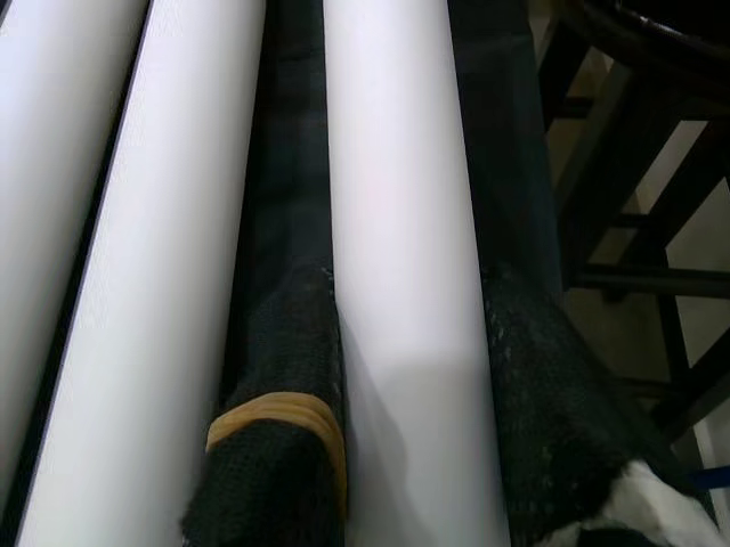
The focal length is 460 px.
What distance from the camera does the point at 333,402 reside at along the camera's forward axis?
0.062 meters

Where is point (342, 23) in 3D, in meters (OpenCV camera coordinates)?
(-0.005, -0.052, 0.097)

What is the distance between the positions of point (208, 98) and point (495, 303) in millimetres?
77

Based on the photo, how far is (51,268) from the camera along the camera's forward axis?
9.7cm

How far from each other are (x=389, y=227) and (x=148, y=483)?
5.8 centimetres

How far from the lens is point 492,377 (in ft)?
0.247

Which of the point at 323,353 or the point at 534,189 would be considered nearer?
the point at 323,353

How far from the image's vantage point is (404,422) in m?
0.069

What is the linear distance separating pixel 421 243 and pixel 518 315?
2.0cm

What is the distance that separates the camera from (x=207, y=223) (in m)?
0.094

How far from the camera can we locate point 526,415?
0.206 ft

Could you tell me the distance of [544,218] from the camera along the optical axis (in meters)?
0.121

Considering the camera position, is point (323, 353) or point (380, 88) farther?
point (380, 88)

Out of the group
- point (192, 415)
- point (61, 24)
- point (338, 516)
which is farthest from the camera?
point (61, 24)

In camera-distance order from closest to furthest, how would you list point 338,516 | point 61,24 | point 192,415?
point 338,516 → point 192,415 → point 61,24

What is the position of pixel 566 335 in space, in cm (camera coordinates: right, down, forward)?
(2.9, 1.0, 6.6)

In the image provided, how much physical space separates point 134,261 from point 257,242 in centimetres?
3.5

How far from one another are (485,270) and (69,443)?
7.9 cm

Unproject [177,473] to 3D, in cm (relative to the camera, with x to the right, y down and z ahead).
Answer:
(-3.2, 3.5, 7.7)

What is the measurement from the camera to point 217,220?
0.313ft

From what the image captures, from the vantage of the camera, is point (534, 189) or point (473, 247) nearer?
point (473, 247)

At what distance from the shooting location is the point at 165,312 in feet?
0.273

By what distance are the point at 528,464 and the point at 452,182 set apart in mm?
50
